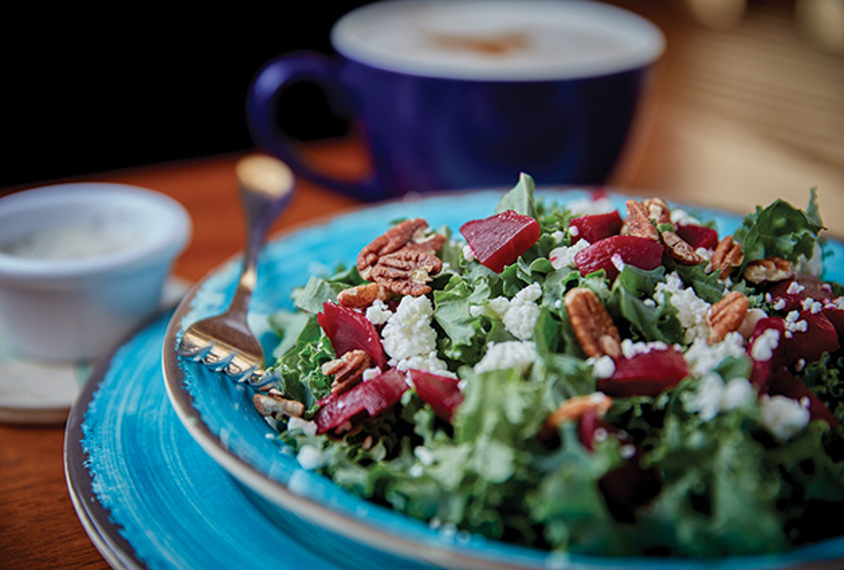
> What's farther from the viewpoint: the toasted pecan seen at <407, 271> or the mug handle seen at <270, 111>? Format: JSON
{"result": "mug handle"}
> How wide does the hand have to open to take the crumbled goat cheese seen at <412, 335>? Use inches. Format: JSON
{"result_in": 0.5}
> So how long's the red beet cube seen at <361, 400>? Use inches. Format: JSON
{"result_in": 1.0}
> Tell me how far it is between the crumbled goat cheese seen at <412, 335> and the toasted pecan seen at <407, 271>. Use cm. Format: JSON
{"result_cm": 3.0}
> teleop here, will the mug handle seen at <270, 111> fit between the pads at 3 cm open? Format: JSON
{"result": false}
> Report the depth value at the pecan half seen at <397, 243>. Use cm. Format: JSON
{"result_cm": 34.6}
